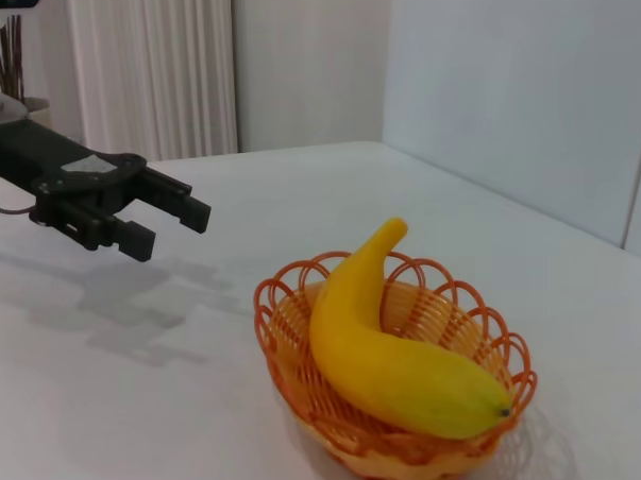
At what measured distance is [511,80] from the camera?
1.966 ft

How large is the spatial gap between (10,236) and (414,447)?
16.26 inches

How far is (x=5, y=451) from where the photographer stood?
0.951 feet

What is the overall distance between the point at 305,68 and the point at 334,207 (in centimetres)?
89.9

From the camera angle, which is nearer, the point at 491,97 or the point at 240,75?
the point at 491,97

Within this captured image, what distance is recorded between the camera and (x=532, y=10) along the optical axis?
56.6 centimetres

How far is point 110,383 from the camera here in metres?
0.338

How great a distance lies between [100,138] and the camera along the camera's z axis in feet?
5.946

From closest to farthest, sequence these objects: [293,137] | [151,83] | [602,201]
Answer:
[602,201] < [293,137] < [151,83]

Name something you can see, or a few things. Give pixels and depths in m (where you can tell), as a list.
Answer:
- basket (285, 345): 0.335 m
- banana (391, 361)

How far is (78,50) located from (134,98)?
0.189m

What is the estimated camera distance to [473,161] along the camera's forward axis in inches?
26.36

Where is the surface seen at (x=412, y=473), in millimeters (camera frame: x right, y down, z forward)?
(35, 89, 246)

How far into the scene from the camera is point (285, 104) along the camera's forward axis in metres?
1.578

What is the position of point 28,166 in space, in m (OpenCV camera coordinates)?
(-0.165, -0.042, 0.370)

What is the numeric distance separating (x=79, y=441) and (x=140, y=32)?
159.9 cm

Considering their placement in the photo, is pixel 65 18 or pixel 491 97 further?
pixel 65 18

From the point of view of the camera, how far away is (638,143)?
48.5 centimetres
